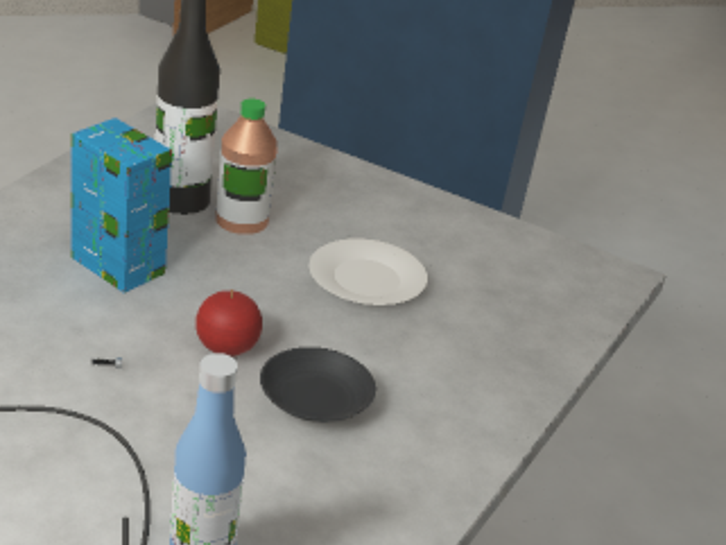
From the viewpoint of this photo, the bottle at 209,482 is 1.04 metres away.
Relative to the camera, pixel 401,143 sits at a depth of 2.62 metres.
The depth of pixel 525,270 is 1.63 metres.
In this image, the depth of pixel 141,281 is roughly 1.49 metres.
